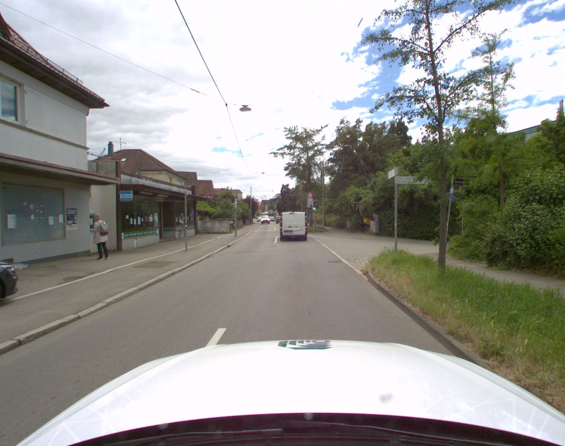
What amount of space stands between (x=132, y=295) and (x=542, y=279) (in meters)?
9.58

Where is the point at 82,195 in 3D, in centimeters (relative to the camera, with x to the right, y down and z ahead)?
(-820, -113, 1370)

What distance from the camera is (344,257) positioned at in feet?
40.8

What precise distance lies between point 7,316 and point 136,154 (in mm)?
40357

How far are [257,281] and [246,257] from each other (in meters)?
5.53

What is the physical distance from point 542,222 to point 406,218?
1627 centimetres

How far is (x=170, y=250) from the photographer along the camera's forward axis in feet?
56.4

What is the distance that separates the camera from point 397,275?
693cm

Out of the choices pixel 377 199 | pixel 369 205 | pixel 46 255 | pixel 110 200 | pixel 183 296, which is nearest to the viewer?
pixel 183 296

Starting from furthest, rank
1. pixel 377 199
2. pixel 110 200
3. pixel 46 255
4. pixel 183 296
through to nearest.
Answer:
pixel 377 199
pixel 110 200
pixel 46 255
pixel 183 296

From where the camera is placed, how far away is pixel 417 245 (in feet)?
63.3

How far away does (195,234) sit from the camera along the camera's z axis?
29.4 m

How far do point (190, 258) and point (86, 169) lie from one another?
588cm

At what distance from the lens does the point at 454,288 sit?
520 cm

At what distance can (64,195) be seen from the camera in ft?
41.8

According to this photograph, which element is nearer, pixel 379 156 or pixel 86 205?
pixel 86 205

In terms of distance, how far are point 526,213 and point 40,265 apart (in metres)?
15.2

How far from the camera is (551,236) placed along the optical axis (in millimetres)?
7441

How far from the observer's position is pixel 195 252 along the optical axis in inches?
620

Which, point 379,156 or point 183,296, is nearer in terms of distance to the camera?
point 183,296

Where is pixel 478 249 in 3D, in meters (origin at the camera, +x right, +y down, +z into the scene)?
(6.62, 0.88, 10.44)

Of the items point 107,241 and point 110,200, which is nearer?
point 107,241

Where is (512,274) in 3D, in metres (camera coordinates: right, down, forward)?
(6.12, 1.34, 8.18)
